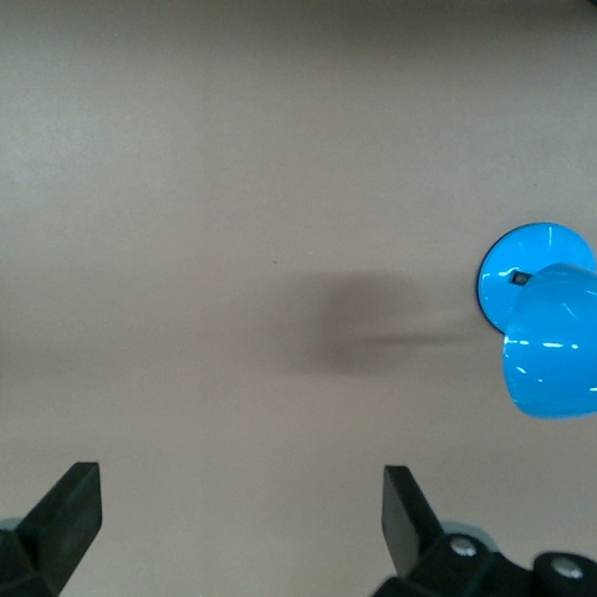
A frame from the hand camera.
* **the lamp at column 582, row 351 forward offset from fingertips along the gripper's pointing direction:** 6.2in
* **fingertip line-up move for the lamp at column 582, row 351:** 8.6in to the right, 0.3in up
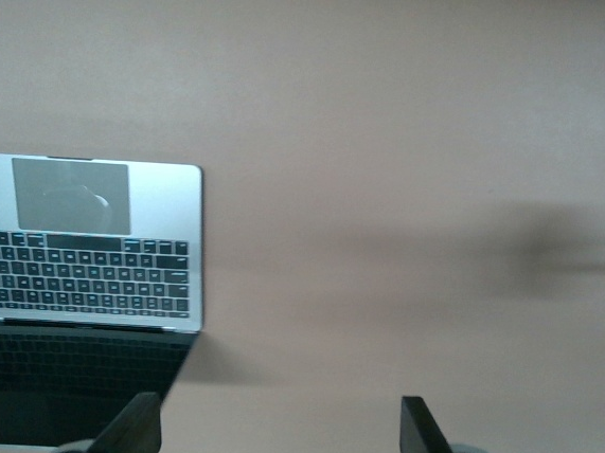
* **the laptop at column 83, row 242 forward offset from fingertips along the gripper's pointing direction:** 13.5in
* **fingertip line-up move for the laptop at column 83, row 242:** 10.4in to the left, 1.4in up
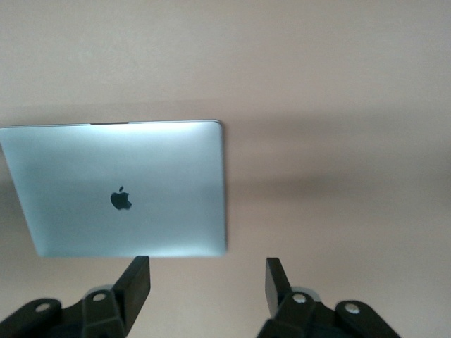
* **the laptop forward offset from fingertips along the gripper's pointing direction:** 9.2in
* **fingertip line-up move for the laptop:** 5.1in to the left, 0.2in up
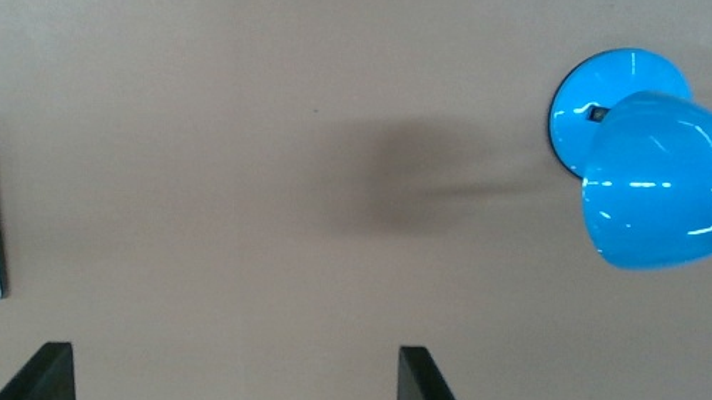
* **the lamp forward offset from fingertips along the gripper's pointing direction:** 6.7in
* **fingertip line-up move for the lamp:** 9.4in to the right, 1.6in up
